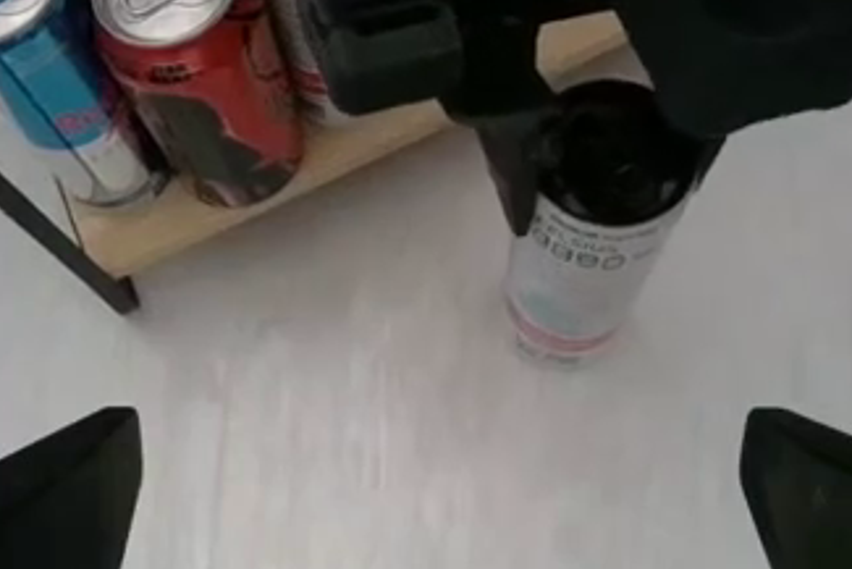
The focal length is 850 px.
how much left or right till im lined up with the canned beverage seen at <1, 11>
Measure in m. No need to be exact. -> 0.14 m left
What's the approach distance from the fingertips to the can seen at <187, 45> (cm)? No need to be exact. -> 21 cm
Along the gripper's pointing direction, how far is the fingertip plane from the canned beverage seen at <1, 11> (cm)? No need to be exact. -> 22 cm
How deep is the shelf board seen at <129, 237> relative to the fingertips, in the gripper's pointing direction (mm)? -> 293 mm
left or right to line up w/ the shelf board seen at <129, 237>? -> left
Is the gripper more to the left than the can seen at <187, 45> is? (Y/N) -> N
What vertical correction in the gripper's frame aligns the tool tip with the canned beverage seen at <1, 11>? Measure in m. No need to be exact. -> 0.05 m up
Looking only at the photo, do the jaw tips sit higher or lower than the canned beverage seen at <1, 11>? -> lower
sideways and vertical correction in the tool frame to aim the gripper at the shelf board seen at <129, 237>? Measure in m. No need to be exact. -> 0.12 m left and 0.06 m down
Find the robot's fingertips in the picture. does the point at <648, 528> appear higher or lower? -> lower
